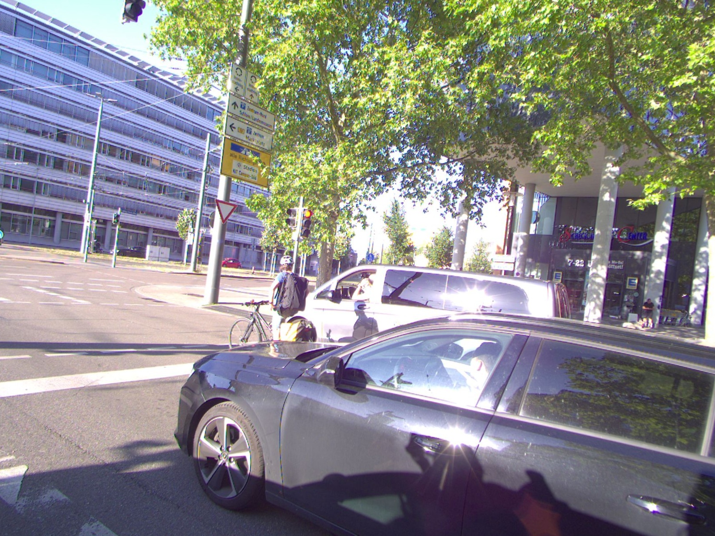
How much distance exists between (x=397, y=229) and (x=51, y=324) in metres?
31.8

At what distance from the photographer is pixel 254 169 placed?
15400mm

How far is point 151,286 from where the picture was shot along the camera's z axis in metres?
19.8

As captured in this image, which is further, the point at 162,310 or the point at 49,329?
the point at 162,310

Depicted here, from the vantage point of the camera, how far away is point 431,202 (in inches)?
700

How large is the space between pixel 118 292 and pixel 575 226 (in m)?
35.2

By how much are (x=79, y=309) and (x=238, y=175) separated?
258 inches

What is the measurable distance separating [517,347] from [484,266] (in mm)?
52660

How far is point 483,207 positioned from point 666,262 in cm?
1542

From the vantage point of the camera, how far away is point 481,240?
5405cm

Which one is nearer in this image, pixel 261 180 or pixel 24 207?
pixel 261 180

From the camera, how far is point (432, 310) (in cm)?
696

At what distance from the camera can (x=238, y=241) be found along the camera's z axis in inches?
3089

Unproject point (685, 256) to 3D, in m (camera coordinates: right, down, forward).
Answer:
(24.60, -0.85, 33.25)

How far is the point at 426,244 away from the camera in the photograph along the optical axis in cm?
4923

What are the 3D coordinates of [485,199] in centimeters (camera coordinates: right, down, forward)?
(655, -335, 2270)

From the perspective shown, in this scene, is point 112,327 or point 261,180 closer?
point 112,327

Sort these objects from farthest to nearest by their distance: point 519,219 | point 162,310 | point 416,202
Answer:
point 519,219, point 416,202, point 162,310

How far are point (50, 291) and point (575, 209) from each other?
39.6 metres

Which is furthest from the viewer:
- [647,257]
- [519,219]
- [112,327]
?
[519,219]

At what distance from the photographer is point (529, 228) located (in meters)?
35.2

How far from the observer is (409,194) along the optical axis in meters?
21.7

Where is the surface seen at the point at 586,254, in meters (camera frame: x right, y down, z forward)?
(17.27, -0.94, 33.45)
